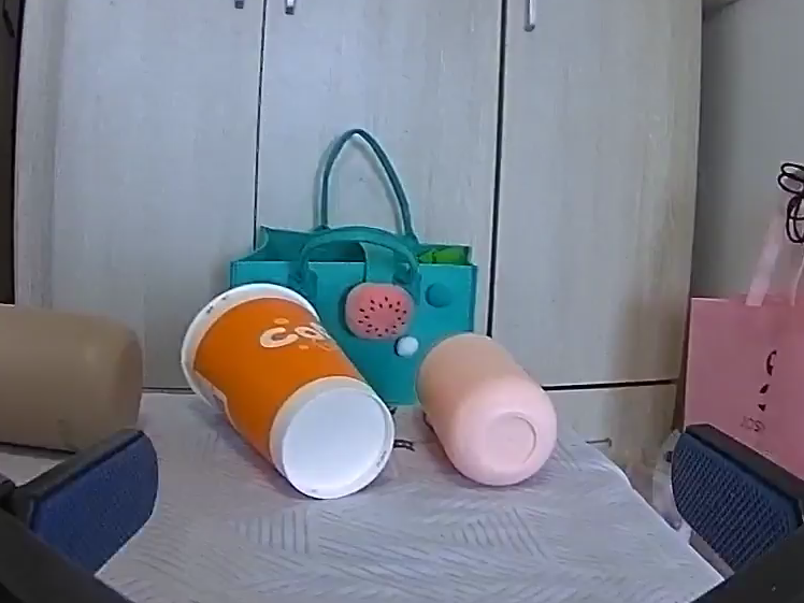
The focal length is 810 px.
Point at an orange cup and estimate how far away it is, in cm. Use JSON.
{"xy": [261, 356], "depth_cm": 40.5}
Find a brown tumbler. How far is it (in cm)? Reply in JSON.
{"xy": [16, 375], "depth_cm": 37.0}
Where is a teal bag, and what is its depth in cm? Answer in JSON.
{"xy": [387, 292], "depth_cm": 93.5}
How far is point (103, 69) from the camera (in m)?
1.05
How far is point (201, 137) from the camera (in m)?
1.09
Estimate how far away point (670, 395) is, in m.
1.29
